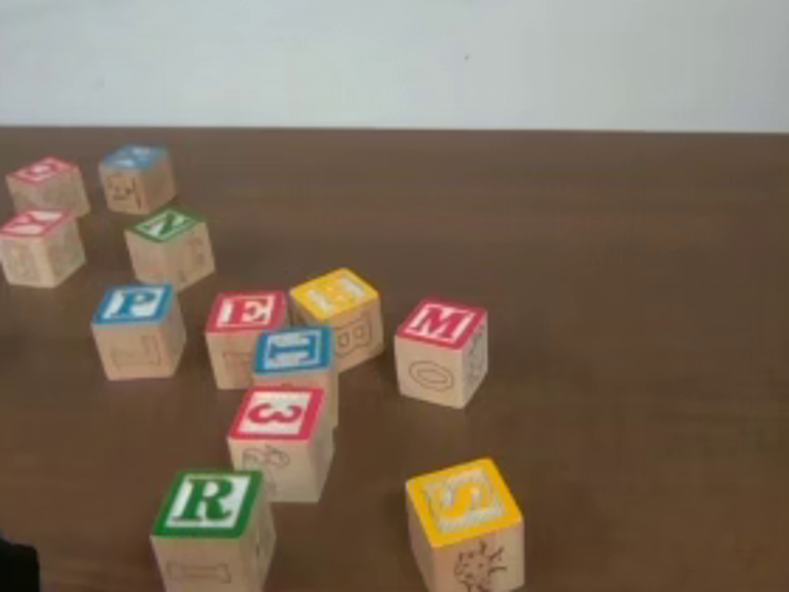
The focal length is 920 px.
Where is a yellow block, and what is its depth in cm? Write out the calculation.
Pixel: (460, 500)
Edge pixels: (419, 514), (506, 489)
Apparent size = √((506 - 419)² + (514 - 489)²) = 91 px
Real size ≈ 2.9 cm
Distance from the camera = focal length × real size / apparent size = 920 × 2.9 / 91 = 29.3 cm
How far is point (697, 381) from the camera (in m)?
0.39
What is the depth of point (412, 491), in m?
0.30
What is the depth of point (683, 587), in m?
0.30
